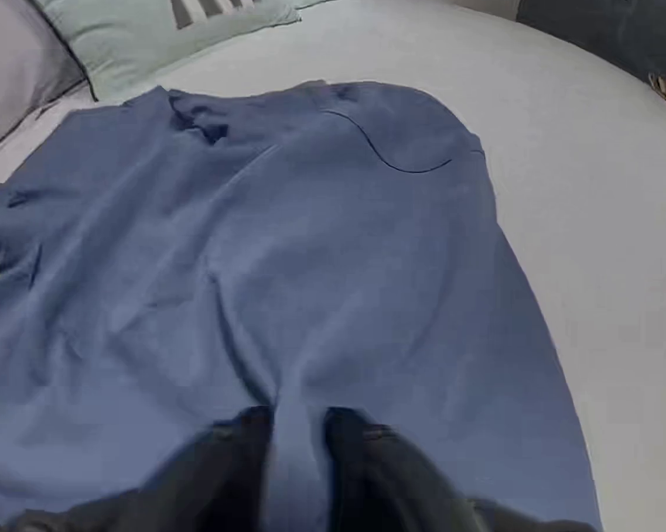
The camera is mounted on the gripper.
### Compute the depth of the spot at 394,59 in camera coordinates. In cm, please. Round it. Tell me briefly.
Approximately 36 cm.

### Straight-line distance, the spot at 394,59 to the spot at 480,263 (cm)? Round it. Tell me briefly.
Somewhere around 31 cm.

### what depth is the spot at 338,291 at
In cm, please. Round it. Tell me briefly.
It's roughly 17 cm from the lens.

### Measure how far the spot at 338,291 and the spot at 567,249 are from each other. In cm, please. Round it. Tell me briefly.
Somewhere around 15 cm.

